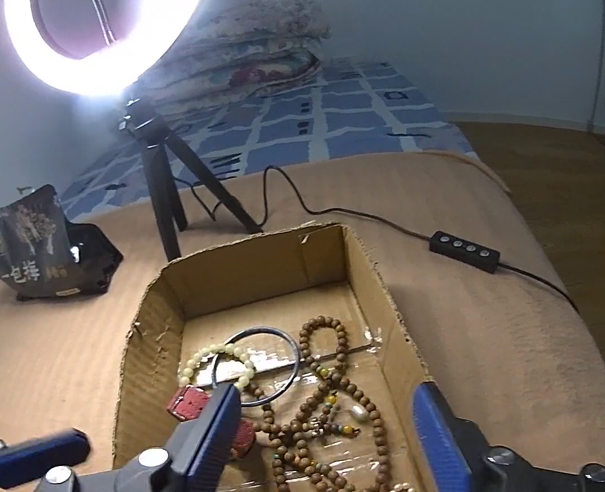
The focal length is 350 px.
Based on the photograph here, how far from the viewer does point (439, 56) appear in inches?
51.16

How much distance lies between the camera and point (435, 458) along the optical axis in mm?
79

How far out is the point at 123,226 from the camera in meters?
0.493

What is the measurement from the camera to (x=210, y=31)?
85.9 cm

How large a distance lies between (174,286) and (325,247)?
13.2cm

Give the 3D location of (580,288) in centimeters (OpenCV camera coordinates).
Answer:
(65.0, 7.5, 62.0)

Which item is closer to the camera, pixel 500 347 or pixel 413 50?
pixel 500 347

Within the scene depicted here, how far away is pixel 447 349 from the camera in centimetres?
23.3

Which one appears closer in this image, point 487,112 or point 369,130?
point 369,130

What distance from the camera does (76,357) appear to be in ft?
0.977

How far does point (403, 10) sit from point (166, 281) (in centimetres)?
147.9

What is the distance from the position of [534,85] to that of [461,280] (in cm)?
163.1

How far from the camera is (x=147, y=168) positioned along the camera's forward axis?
313 mm

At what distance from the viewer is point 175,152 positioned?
32.9cm

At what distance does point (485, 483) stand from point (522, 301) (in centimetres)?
24.2

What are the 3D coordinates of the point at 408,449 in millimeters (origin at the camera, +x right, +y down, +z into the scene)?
(63, 121, 175)

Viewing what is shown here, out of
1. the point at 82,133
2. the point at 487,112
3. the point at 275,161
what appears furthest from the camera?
the point at 487,112

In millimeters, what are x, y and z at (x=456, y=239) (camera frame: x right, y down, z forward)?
(146, -10, 309)

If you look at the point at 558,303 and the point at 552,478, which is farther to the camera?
the point at 558,303

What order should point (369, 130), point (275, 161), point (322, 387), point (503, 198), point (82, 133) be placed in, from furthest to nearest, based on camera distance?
point (82, 133) > point (369, 130) > point (275, 161) > point (503, 198) > point (322, 387)

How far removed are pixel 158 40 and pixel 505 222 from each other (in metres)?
0.387

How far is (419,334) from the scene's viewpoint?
250mm

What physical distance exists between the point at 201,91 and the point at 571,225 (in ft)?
3.898
